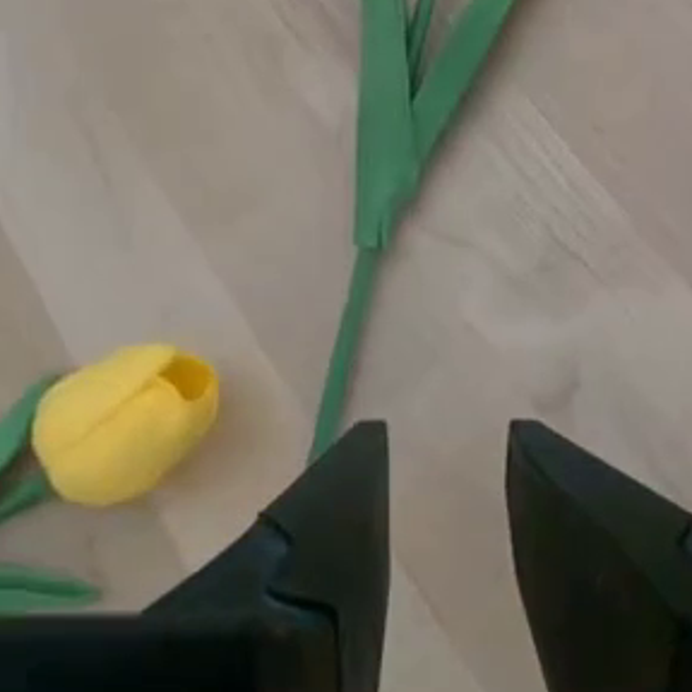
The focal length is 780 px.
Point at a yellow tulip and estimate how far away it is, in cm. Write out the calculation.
Pixel: (126, 421)
Edges: (41, 465), (216, 381)
Span in pixels = √((216 − 41)² + (465 − 381)²) = 194 px
True span ≈ 4.4 cm
Depth = focal length × true span / span in pixels = 780 × 4.4 / 194 = 17.7 cm
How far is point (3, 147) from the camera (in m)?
0.23
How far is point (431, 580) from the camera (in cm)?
18.2
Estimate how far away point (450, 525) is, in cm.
18.4
